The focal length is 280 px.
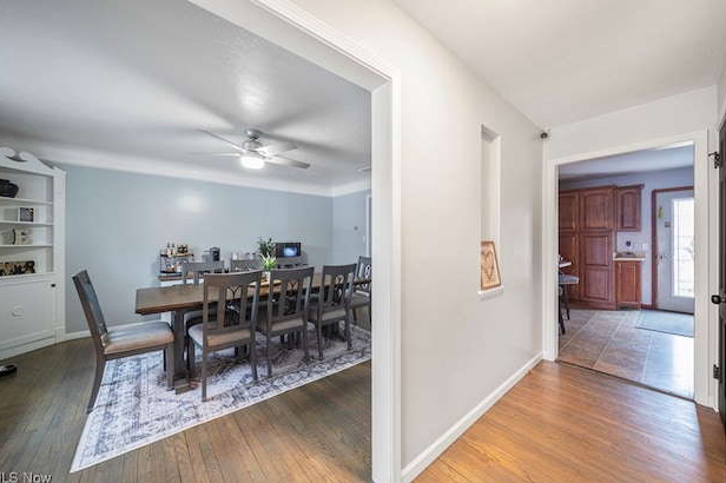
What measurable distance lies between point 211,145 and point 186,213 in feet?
5.26

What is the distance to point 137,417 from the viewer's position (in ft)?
6.86

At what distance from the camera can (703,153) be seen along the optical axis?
2245 millimetres

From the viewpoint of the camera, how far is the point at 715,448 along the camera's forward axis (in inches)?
69.6

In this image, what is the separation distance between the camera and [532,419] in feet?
6.77

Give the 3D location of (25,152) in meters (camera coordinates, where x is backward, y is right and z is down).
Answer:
(-3.30, -3.96, -1.04)

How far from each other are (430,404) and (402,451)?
11.9 inches

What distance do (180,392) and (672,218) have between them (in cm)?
765

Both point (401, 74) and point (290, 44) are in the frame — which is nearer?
point (290, 44)

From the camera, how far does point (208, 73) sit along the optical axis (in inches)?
81.5

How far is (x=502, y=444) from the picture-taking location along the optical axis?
71.7 inches

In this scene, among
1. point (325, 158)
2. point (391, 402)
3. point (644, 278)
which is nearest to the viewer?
point (391, 402)

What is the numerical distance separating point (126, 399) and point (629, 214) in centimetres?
778

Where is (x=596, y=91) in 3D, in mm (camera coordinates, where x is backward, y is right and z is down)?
(-2317, 1923, -1236)

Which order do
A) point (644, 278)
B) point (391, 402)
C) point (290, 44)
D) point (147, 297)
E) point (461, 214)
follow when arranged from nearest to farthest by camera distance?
point (290, 44) < point (391, 402) < point (461, 214) < point (147, 297) < point (644, 278)

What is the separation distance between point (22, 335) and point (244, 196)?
3.30 metres

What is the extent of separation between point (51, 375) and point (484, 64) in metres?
4.67

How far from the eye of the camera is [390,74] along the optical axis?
1.42 metres

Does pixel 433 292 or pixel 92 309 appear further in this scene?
pixel 92 309

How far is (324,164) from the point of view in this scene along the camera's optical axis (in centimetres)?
467

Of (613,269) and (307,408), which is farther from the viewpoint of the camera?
(613,269)

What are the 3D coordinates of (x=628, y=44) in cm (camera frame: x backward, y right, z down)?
(-177, 167, -124)

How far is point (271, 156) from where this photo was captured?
3.38 m
